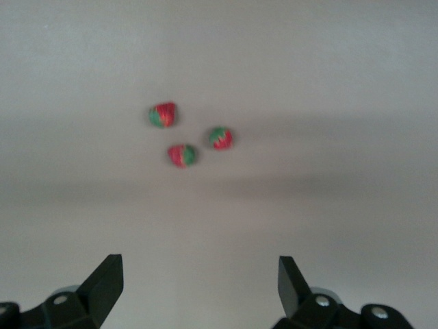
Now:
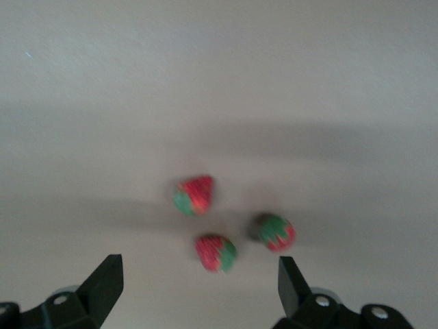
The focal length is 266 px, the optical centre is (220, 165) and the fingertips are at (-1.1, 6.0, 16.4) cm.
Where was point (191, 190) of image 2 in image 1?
[160, 110]
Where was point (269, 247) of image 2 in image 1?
[214, 146]
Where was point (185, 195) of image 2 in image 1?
[155, 113]
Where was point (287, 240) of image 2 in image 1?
[225, 140]
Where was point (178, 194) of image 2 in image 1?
[151, 113]
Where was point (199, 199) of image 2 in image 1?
[165, 115]
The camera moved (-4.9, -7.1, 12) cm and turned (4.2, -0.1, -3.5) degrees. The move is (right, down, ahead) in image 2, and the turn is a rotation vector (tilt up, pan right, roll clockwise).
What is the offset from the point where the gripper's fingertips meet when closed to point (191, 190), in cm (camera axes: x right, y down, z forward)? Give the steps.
In image 1: (160, 110)
Lens distortion: small
Without the rotation = (160, 110) rotated by (-4.2, 0.1, 3.5) degrees = (164, 127)
Disparity in y = 127 - 190 = -63 px
Pixels from centre = 127 - 165 = -38 px
Depth = (focal length · move down - pixels from centre · move ahead) / disparity = (266 · (-7.1) - (-38) · 12) / (-63) = (-1888.6 - (-456)) / (-63) = -1432.6 / (-63) = 22.7 cm
Right of the camera = (x - centre x) · depth / focal length = (191 - 220) · 22.7 / 266 = -2.5 cm
Down from the camera = (y - centre y) · depth / focal length = (190 - 165) · 22.7 / 266 = 2.1 cm
Offset = (right, down, depth) - fingertips = (-2.5, 2.1, 22.7) - (-1.1, 6.0, 16.4) = (-1.4, -3.9, 6.3) cm
Between the fingers? no
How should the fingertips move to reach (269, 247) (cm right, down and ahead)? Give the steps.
In image 1: (214, 146)
Lens distortion: small
Without the rotation = (214, 146) rotated by (-4.2, 0.1, 3.5) degrees = (215, 165)
Disparity in y = 165 - 247 = -82 px
Pixels from centre = 165 - 165 = 0 px
Depth = (focal length · move down - pixels from centre · move ahead) / disparity = (266 · (-7.1) - 0 · 12) / (-82) = (-1888.6 - 0) / (-82) = -1888.6 / (-82) = 23.0 cm
Right of the camera = (x - centre x) · depth / focal length = (269 - 220) · 23.0 / 266 = 4.2 cm
Down from the camera = (y - centre y) · depth / focal length = (247 - 165) · 23.0 / 266 = 7.1 cm
Offset = (right, down, depth) - fingertips = (4.2, 7.1, 23.0) - (-1.1, 6.0, 16.4) = (5.3, 1.1, 6.6) cm
Between the fingers? no
